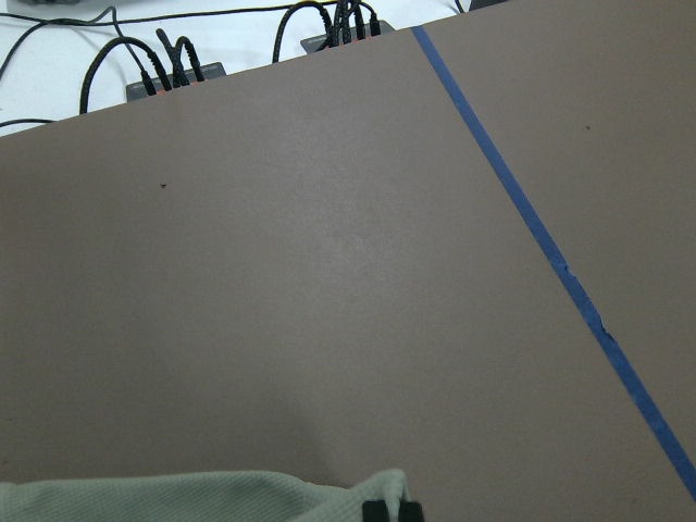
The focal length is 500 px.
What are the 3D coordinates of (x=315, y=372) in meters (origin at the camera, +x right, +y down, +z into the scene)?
(-0.018, 0.061, 0.273)

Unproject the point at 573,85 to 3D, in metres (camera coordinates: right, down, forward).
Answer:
(0.167, -0.130, 0.374)

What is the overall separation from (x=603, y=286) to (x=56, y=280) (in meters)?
0.33

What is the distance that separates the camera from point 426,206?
325mm

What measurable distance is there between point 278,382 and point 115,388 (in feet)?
0.29

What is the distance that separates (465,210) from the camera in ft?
1.06

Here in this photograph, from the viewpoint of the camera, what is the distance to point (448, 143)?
34.8 cm

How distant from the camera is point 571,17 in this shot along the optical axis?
0.41 m

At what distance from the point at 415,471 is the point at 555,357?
0.10 m

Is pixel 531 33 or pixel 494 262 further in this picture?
pixel 531 33

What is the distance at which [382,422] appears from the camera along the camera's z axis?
10.44 inches

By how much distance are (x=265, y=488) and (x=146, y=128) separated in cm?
24.7

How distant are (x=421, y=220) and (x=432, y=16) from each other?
1.117 feet

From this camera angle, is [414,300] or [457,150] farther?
[457,150]

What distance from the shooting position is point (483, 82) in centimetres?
37.2

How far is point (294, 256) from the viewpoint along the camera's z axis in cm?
30.7

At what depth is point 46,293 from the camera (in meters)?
0.29

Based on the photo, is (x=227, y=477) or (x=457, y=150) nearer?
(x=227, y=477)

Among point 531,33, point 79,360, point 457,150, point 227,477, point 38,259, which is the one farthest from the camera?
point 531,33

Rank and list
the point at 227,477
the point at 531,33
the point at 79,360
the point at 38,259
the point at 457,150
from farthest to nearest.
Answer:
the point at 531,33, the point at 457,150, the point at 38,259, the point at 79,360, the point at 227,477

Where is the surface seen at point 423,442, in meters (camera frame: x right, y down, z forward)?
(0.039, 0.095, 0.262)

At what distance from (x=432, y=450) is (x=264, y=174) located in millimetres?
198

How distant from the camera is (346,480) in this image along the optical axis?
0.25m
